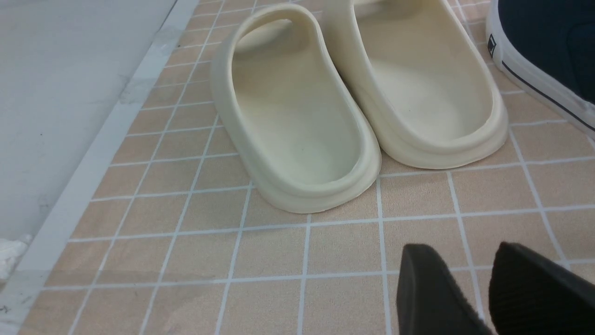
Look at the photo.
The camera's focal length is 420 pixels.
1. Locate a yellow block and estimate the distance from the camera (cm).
This photo doesn't show any yellow block.
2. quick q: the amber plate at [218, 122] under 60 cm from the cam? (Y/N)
I can't find the amber plate in this picture.
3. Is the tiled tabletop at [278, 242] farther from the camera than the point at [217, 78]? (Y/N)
N.
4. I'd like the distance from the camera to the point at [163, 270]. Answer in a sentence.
The distance from the camera to the point at [163, 270] comes out to 30.8 cm.
